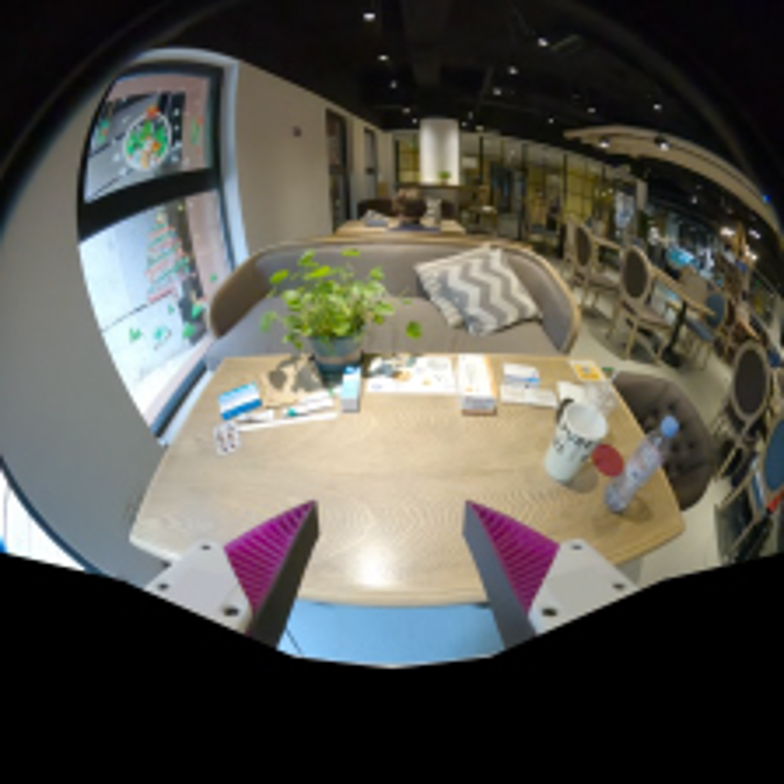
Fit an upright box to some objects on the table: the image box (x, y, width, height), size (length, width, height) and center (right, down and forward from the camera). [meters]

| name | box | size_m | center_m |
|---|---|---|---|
| white cup | [546, 399, 63, 84] | [0.105, 0.094, 0.127] | [0.334, 0.097, 0.494] |

